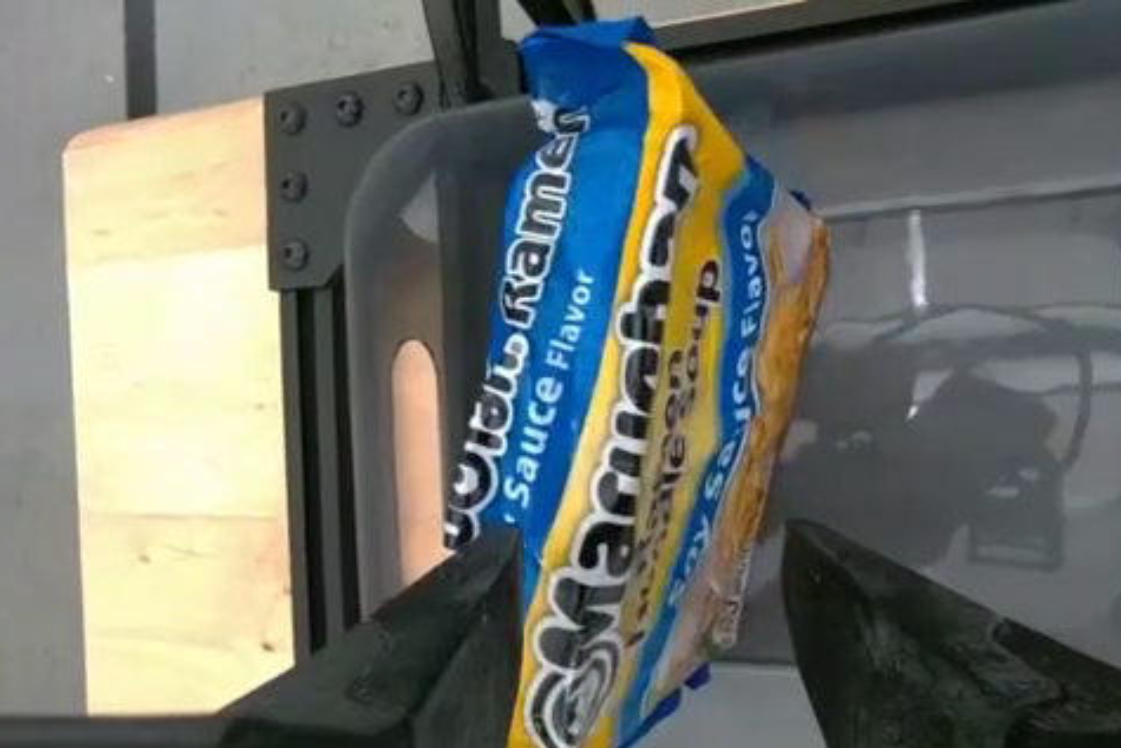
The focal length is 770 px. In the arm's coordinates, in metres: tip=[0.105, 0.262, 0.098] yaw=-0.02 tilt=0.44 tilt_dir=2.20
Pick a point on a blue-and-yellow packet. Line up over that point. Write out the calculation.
Blue-and-yellow packet: pixel (628, 404)
Going straight down, the gripper lands at: (686, 540)
Gap right in the image: about -0.005 m
Gap up in the image: about 0.024 m
Image right, in the arm's axes = (cos(yaw), sin(yaw)) = (cos(-0.02), sin(-0.02)) = (1.000, -0.020)
Image up, in the arm's axes = (-sin(yaw), cos(yaw)) = (0.020, 1.000)
Move = gap right * image right + gap up * image up = -0.005 * (1.000, -0.020) + 0.024 * (0.020, 1.000) = (-0.005, 0.024) m
Target = tip + move = (0.105, 0.262) + (-0.005, 0.024) = (0.100, 0.286) m
Length of the move = sqrt((-0.005)^2 + 0.024^2) = 0.025 m
Lined up before moving (within 0.02 m)? 0.025 >= 0.02, so no
